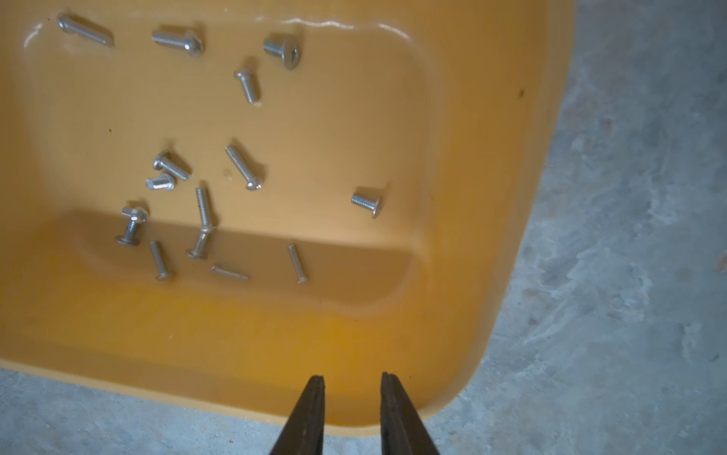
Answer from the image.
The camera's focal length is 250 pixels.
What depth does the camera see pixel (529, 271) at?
0.139m
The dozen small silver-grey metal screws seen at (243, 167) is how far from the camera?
0.136m
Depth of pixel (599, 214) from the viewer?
0.126m
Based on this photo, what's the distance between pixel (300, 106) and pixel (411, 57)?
0.055m
